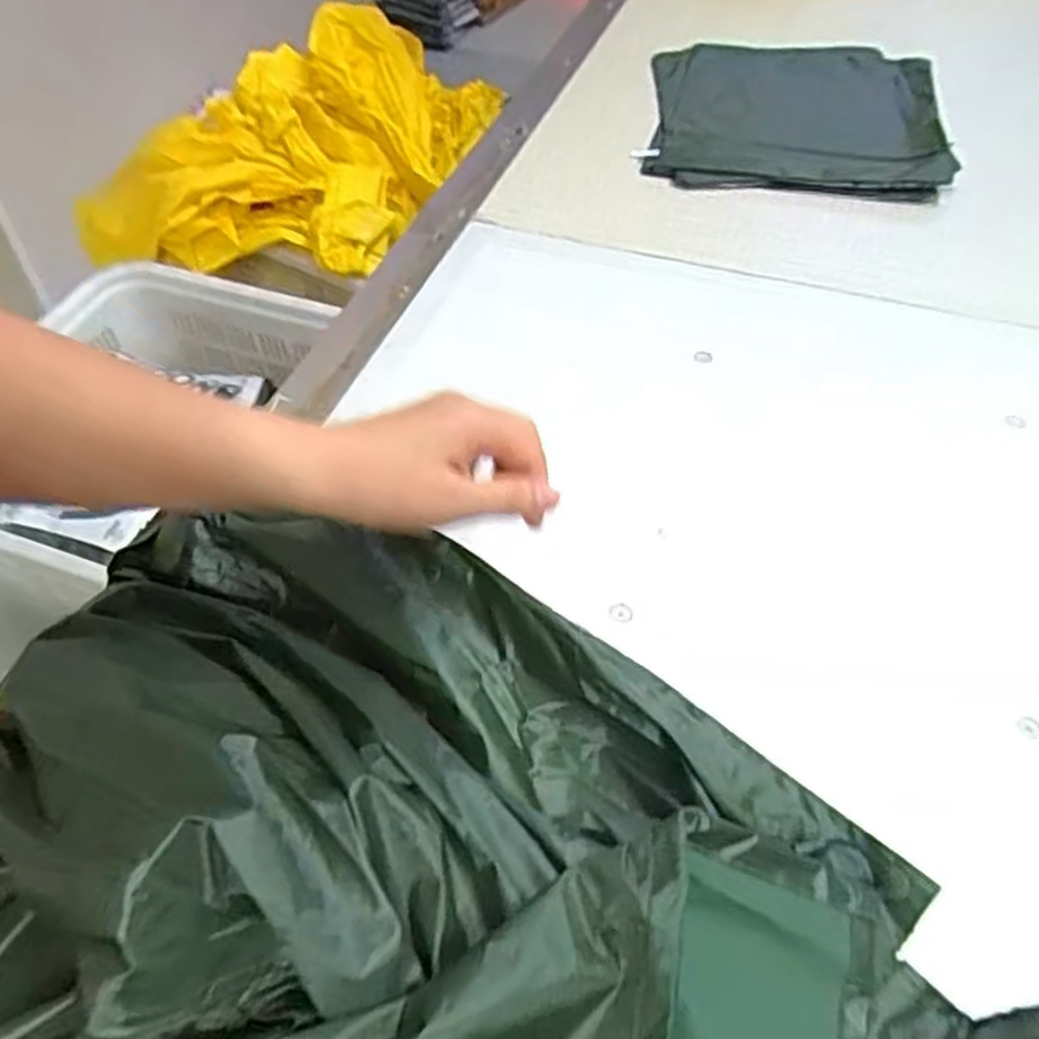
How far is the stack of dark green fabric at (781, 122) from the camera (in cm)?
91.1
